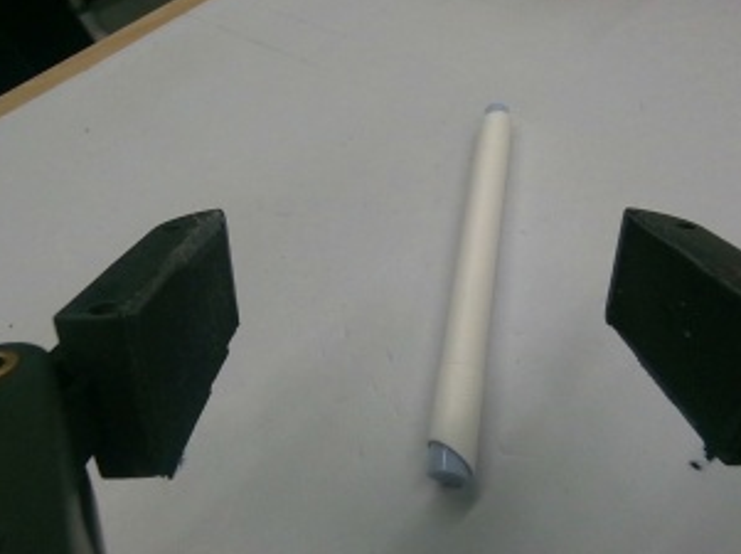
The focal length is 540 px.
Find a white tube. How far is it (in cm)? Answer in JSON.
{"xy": [459, 382], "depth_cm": 14.6}
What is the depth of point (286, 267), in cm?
19.9
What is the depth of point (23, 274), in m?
0.232
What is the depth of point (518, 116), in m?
0.225
